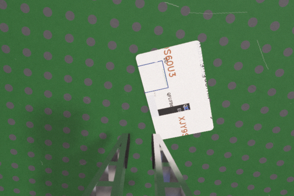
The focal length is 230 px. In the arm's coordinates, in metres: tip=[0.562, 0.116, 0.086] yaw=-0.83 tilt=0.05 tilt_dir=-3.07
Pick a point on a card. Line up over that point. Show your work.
Card: at (176, 89)
Spot straight below the gripper: (144, 102)
Gap right in the image ~ 0.028 m
Gap up in the image ~ 0.014 m
Image right, in the arm's axes = (cos(yaw), sin(yaw)) = (cos(-0.83), sin(-0.83)) = (0.675, -0.738)
Image up, in the arm's axes = (-sin(yaw), cos(yaw)) = (0.738, 0.675)
Move = gap right * image right + gap up * image up = 0.028 * (0.675, -0.738) + 0.014 * (0.738, 0.675) = (0.029, -0.011) m
New position = tip + move = (0.562, 0.116) + (0.029, -0.011) = (0.591, 0.105) m
Distance to move = sqrt(0.029**2 + (-0.011)**2) = 0.031 m
Already lined up (within 0.02 m)? 0.031 >= 0.02, so no
